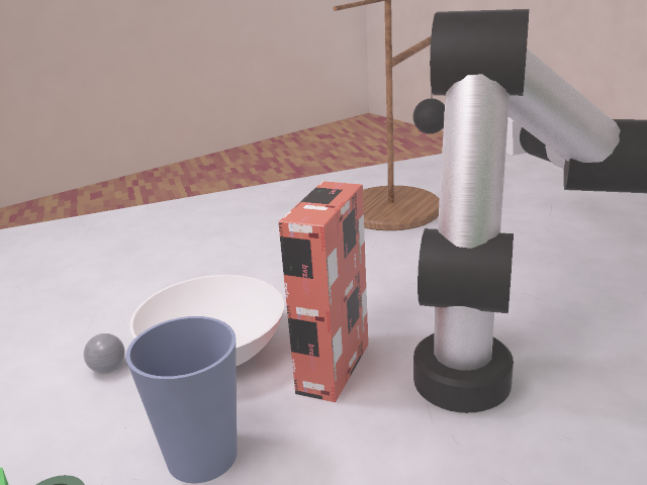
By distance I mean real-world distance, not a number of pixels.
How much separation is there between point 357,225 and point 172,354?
19.8 centimetres

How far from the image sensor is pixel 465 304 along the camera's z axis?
534mm

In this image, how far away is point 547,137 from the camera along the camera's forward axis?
569 mm

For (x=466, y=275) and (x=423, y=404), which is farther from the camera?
(x=423, y=404)

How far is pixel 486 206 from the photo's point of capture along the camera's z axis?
52.2 centimetres

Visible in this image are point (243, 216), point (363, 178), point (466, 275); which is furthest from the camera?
point (363, 178)

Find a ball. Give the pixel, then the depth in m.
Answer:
[429, 115], 1.023 m

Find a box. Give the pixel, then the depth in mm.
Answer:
(326,287), 538 mm

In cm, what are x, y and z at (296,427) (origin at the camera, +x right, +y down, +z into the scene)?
(-2.3, 16.2, 56.4)

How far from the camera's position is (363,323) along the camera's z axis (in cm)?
64.4

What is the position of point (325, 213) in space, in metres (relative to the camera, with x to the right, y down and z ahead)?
(0.001, -0.024, 0.536)

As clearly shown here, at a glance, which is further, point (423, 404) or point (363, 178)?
point (363, 178)

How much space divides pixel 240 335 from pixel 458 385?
0.816 feet

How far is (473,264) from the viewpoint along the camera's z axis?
51.8cm

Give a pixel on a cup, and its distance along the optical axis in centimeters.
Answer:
(192, 399), 46.7 centimeters

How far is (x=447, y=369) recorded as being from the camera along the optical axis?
1.865ft

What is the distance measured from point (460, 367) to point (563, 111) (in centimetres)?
23.6

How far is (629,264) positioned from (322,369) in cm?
43.9

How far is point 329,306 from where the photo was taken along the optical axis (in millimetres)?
546

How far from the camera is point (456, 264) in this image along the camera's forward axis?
522 millimetres
